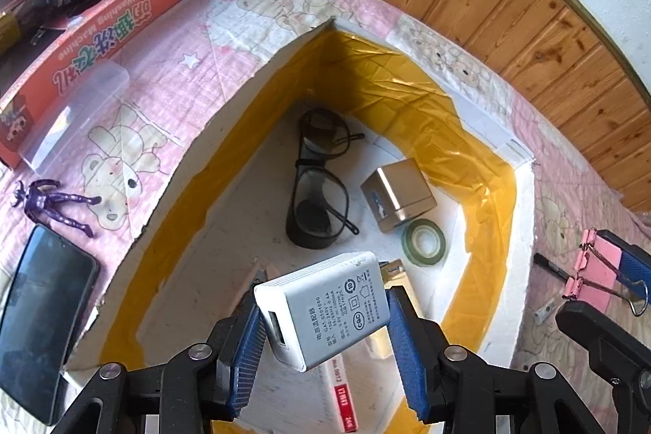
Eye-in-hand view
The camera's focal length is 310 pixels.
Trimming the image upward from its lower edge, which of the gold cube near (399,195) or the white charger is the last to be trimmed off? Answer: The gold cube
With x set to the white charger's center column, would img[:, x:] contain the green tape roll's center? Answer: Yes
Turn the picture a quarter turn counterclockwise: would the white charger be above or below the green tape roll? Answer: Below
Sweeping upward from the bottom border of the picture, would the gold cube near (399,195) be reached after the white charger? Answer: Yes
